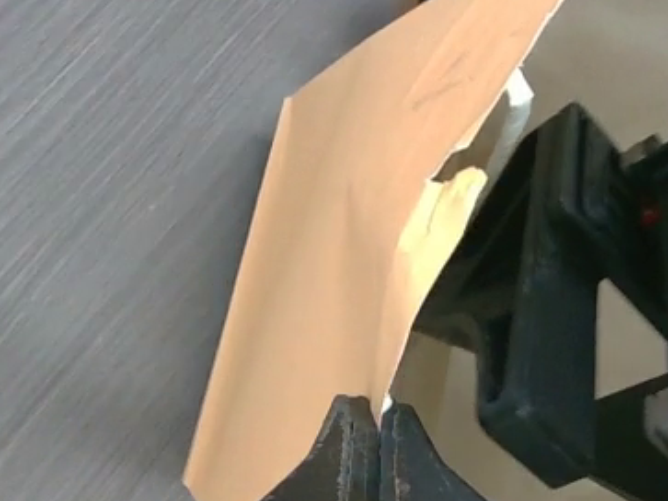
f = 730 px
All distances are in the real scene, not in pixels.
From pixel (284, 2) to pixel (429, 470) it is 39.8 centimeters.
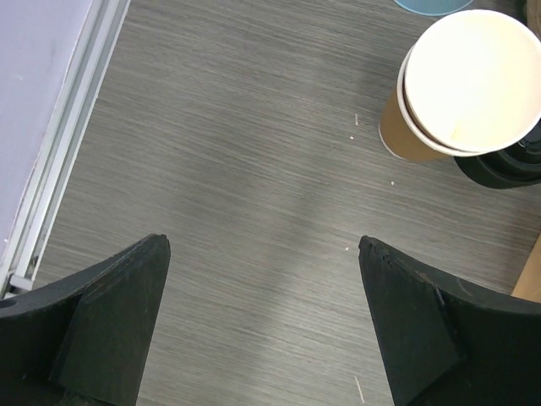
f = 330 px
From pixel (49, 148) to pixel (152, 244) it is 27.6 centimeters.
